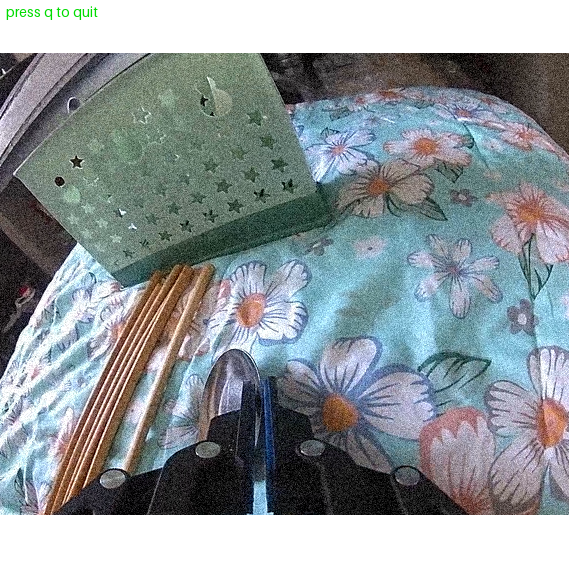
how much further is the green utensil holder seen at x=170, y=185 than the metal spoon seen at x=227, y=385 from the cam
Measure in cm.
~5.3 centimeters
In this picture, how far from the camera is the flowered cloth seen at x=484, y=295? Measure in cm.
~11.8 centimeters
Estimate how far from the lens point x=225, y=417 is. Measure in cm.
~9.2 centimeters
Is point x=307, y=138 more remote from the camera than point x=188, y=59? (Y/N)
Y
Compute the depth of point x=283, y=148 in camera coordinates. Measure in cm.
~16.9 centimeters
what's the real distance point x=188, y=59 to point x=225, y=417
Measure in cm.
~16.8 centimeters
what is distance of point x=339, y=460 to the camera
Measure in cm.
~7.0 centimeters
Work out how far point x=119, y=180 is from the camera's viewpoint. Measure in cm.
~17.2 centimeters
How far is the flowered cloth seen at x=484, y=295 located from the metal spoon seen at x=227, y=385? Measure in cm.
~12.4 centimeters
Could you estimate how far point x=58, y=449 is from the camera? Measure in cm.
~15.4 centimeters
